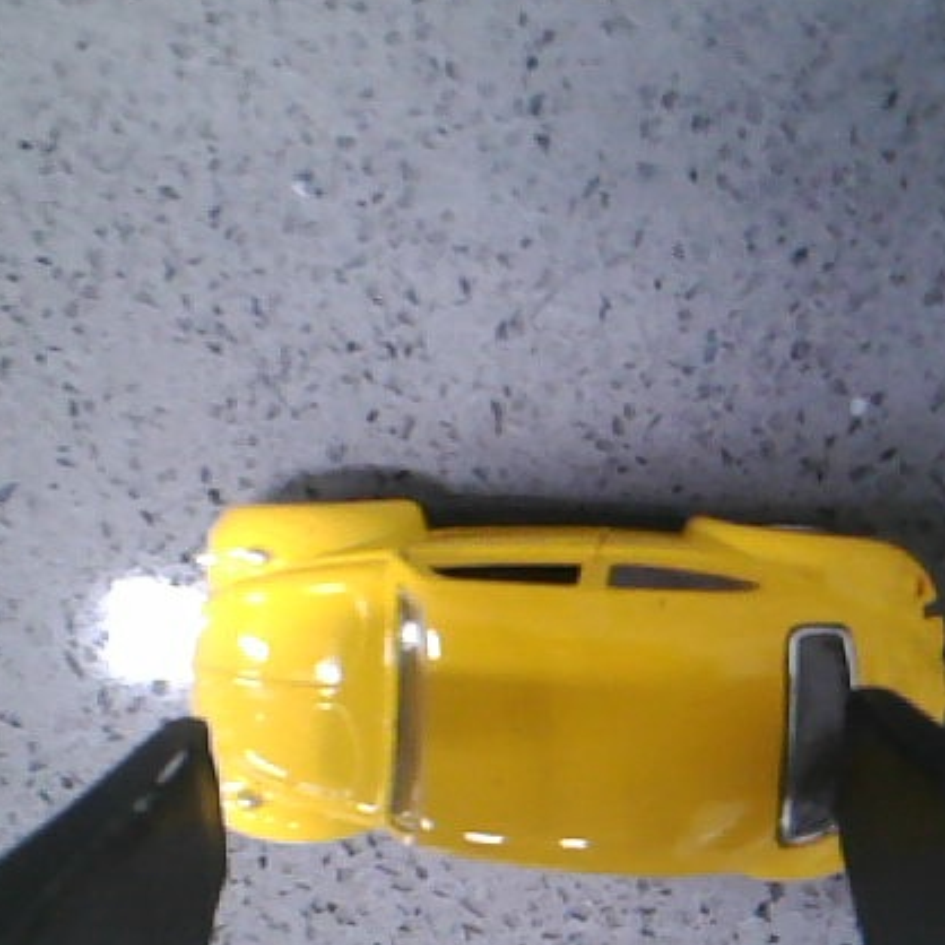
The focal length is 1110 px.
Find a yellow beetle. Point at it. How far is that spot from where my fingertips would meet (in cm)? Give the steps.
Where the fingertips would meet: pixel (548, 790), depth ≈ 11.7 cm
Yellow beetle: pixel (568, 697), depth ≈ 13.3 cm
Forward = object depth - fingertip depth = 13.3 - 11.7 = 1.6 cm
Right of the fingertips ≈ 0.3 cm
Down from the fingertips ≈ -0.6 cm
Distance = √(forward² + right² + down²) = √(1.6² + 0.3² + (-0.6)²) = 1.7 cm
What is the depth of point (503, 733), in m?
0.14
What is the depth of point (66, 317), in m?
0.17
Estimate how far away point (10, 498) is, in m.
0.18
